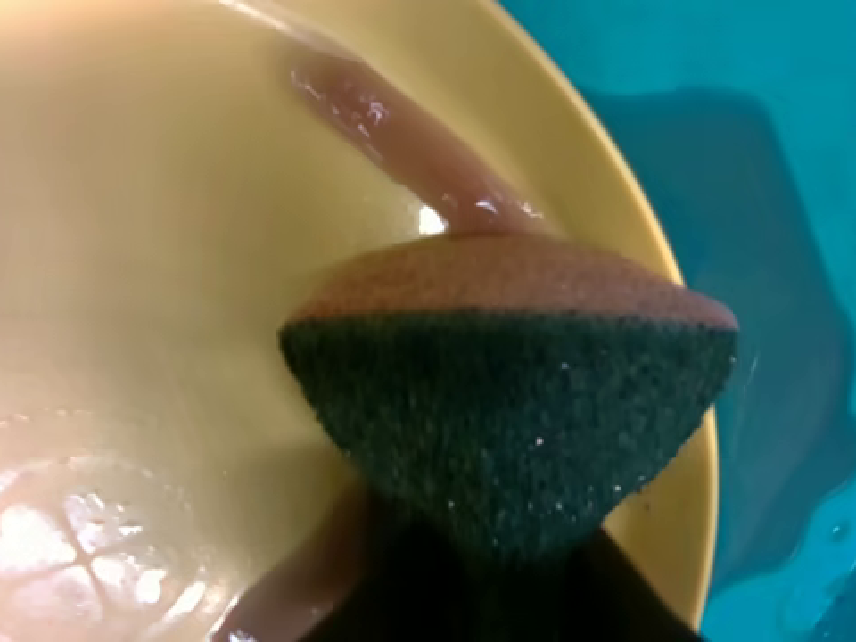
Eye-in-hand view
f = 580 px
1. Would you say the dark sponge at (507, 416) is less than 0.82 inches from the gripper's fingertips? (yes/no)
no
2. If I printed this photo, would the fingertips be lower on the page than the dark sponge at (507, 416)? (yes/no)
yes
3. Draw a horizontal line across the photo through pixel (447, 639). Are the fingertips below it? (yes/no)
no
